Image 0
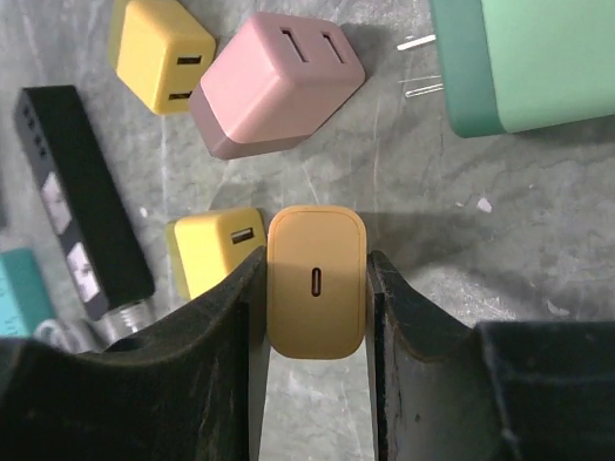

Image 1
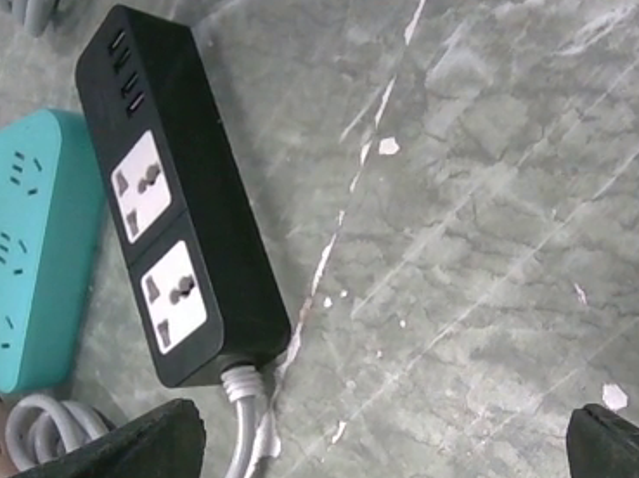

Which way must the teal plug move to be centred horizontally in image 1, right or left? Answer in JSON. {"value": "right"}
